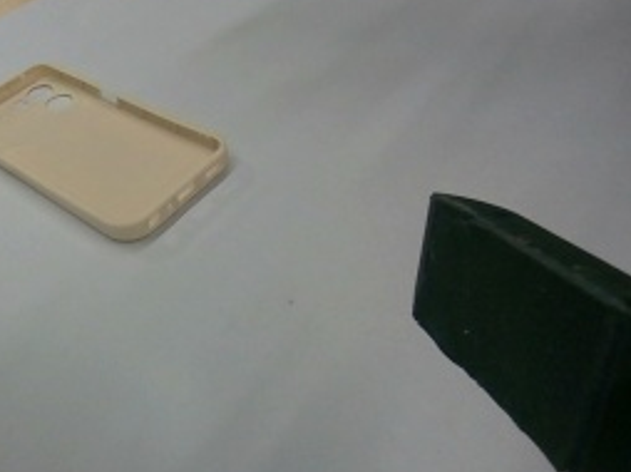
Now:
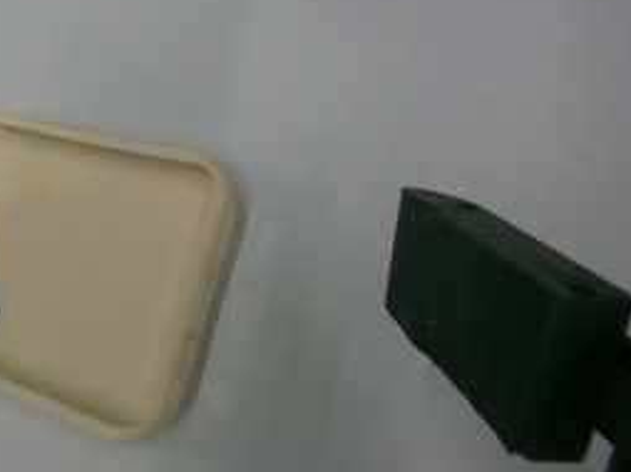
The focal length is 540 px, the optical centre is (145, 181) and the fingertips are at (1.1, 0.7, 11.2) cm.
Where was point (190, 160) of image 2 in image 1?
[210, 136]
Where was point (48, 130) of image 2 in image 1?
[142, 109]
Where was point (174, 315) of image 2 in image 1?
[161, 189]
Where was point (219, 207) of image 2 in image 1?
[214, 157]
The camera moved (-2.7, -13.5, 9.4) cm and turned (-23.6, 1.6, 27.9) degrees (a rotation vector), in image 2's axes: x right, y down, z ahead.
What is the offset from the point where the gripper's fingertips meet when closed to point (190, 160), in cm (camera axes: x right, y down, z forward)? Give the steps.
In image 1: (210, 136)
Lens distortion: small
With the camera's turn undone = (210, 136) rotated by (23.6, -1.6, -27.9) degrees = (112, -127)
Disparity in y = -127 - 160 = -287 px
Pixels from centre = -127 - 181 = -308 px
Depth = (focal length * move down - pixels from centre * move ahead) / disparity = (540 * (-13.5) - (-308) * 9.4) / (-287) = (-7290 - (-2895.2)) / (-287) = -4394.8 / (-287) = 15.3 cm
Right of the camera = (x - centre x) * depth / focal length = (190 - 145) * 15.3 / 540 = 1.3 cm
Down from the camera = (y - centre y) * depth / focal length = (160 - 181) * 15.3 / 540 = -0.6 cm
Offset = (right, down, depth) - fingertips = (1.3, -0.6, 15.3) - (1.1, 0.7, 11.2) = (0.2, -1.3, 4.1) cm
Is that point where the fingertips would close? no
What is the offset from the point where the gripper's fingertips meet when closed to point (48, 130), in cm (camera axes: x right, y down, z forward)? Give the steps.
In image 1: (142, 109)
Lens distortion: small
With the camera's turn undone = (142, 109) rotated by (23.6, -1.6, -27.9) degrees = (28, -120)
Disparity in y = -120 - 130 = -250 px
Pixels from centre = -120 - 181 = -301 px
Depth = (focal length * move down - pixels from centre * move ahead) / disparity = (540 * (-13.5) - (-301) * 9.4) / (-250) = (-7290 - (-2829.4)) / (-250) = -4460.6 / (-250) = 17.8 cm
Right of the camera = (x - centre x) * depth / focal length = (48 - 145) * 17.8 / 540 = -3.2 cm
Down from the camera = (y - centre y) * depth / focal length = (130 - 181) * 17.8 / 540 = -1.7 cm
Offset = (right, down, depth) - fingertips = (-3.2, -1.7, 17.8) - (1.1, 0.7, 11.2) = (-4.3, -2.4, 6.6) cm
Is that point where the fingertips would close? no
